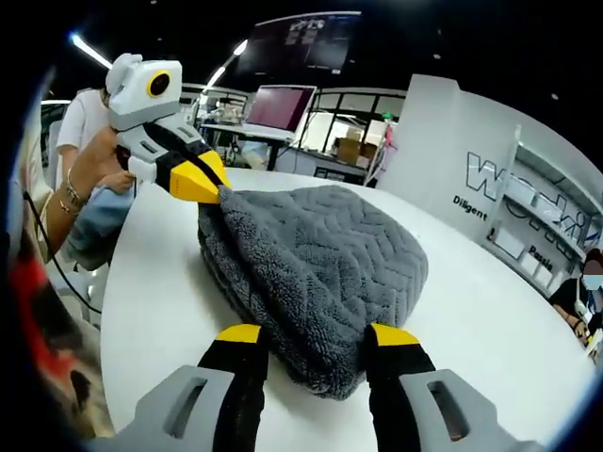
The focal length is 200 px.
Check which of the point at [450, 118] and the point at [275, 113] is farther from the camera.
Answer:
The point at [450, 118]
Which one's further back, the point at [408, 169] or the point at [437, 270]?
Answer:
The point at [408, 169]
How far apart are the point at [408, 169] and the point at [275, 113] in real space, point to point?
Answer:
86.9 inches
